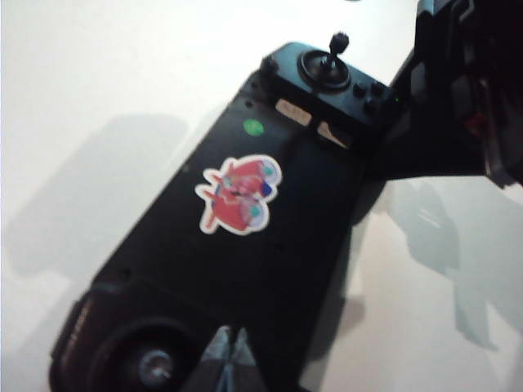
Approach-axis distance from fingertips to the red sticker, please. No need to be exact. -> about 0.08 m
